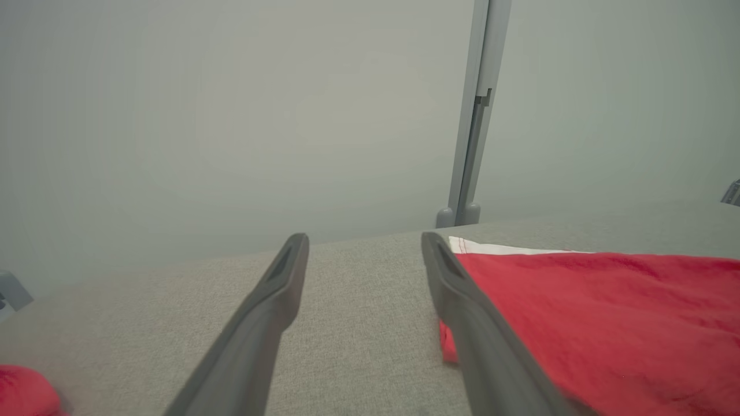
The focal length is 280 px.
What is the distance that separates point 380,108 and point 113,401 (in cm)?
52.8

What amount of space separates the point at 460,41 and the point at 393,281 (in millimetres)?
469

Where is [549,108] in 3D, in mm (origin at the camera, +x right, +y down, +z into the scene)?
(390, -246, 610)

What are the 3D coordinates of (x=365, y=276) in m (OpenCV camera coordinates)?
(-0.006, 0.058, 0.295)

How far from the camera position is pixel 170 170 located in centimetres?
51.0

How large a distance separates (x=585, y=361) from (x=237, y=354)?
7.94 inches

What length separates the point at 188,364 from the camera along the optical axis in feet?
0.682

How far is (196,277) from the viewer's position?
1.021 feet

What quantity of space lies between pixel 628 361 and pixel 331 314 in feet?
0.676

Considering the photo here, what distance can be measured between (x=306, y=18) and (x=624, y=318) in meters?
0.543

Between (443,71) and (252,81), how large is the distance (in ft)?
1.123

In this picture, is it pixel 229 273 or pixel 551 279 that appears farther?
pixel 229 273

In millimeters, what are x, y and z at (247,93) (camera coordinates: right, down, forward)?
(-210, -217, 479)

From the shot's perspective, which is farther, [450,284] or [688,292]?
[688,292]

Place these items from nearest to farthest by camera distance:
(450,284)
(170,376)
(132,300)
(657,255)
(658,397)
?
(450,284) → (658,397) → (170,376) → (657,255) → (132,300)

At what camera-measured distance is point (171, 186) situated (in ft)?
1.715

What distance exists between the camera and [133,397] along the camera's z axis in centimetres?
18.7

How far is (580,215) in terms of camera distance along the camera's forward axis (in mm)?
408

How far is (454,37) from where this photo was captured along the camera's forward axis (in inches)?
19.82

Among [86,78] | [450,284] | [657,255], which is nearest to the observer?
[450,284]

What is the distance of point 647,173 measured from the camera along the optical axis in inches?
29.91

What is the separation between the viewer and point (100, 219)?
1.711ft

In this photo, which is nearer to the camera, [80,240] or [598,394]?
[598,394]
